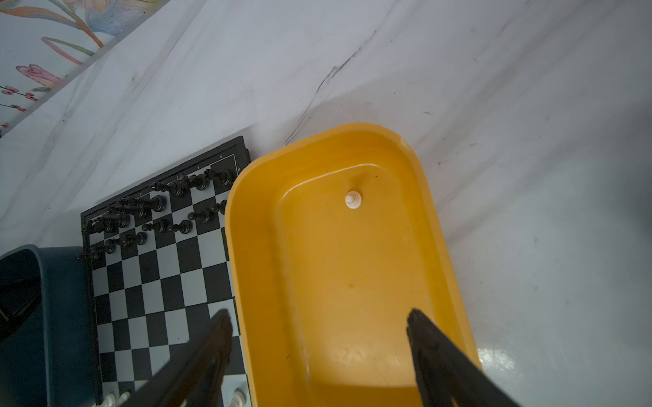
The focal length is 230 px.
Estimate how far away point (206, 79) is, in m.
0.306
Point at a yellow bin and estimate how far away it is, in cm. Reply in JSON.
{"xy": [333, 269], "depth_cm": 22.3}
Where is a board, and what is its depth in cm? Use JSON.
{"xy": [161, 284], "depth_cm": 28.3}
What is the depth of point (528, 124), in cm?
17.9
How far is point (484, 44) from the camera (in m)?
0.193
